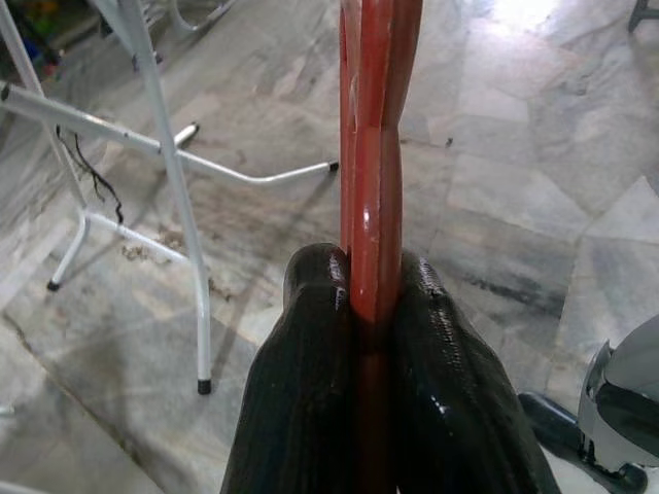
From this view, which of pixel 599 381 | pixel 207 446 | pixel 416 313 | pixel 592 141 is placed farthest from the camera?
pixel 592 141

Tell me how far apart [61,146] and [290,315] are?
988mm

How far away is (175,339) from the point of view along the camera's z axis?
0.90 m

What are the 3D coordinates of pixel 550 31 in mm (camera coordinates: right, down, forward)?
(572, -575, 1094)

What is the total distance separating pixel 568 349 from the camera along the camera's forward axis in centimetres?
71.7

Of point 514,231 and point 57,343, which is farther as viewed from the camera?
point 57,343

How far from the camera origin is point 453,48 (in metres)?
1.15

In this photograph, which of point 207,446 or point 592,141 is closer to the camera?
point 207,446

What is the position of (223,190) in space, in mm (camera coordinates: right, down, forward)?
(-287, -150, 1086)

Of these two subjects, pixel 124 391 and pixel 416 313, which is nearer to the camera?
pixel 416 313

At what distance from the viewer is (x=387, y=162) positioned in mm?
67

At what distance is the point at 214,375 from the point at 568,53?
1.14 meters

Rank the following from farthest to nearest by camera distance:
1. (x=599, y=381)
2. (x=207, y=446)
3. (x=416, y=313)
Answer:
(x=207, y=446)
(x=599, y=381)
(x=416, y=313)

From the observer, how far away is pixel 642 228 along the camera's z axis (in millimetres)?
789

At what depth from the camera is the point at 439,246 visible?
0.87m

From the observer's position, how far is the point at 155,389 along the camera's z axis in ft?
2.81

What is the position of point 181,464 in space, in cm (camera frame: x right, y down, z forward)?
(-28.3, 40.1, 77.0)

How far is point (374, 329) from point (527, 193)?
91.5cm

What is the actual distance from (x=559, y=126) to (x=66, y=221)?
131.1 centimetres

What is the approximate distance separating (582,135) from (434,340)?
1.04m

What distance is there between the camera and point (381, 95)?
66mm

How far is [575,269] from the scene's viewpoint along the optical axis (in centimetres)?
78.2

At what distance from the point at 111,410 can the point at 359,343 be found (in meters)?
0.97
